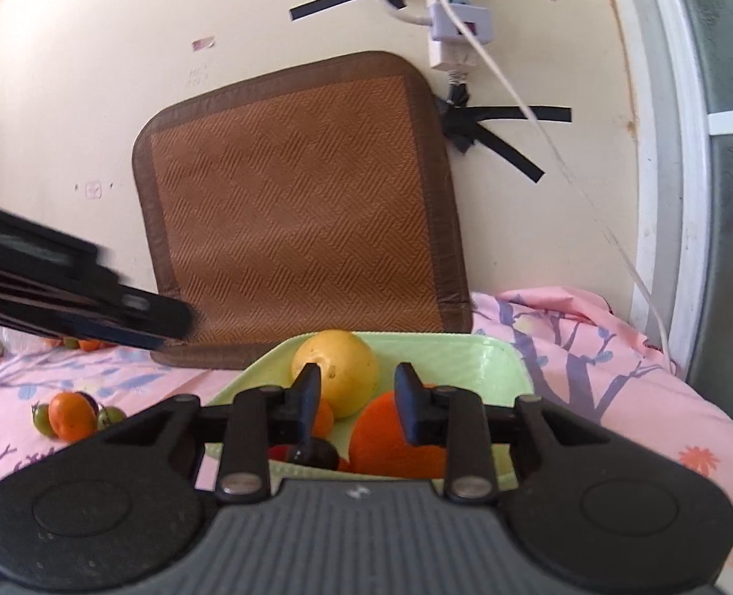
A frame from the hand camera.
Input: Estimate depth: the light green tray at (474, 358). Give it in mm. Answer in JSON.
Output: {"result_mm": 277}
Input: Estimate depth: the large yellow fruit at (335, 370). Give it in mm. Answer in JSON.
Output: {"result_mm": 247}
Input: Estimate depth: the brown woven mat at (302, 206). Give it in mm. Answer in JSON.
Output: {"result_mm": 418}
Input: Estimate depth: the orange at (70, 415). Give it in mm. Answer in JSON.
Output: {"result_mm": 208}
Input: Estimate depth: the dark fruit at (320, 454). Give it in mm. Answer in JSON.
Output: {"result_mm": 159}
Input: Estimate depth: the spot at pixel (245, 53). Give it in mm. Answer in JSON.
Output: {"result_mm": 389}
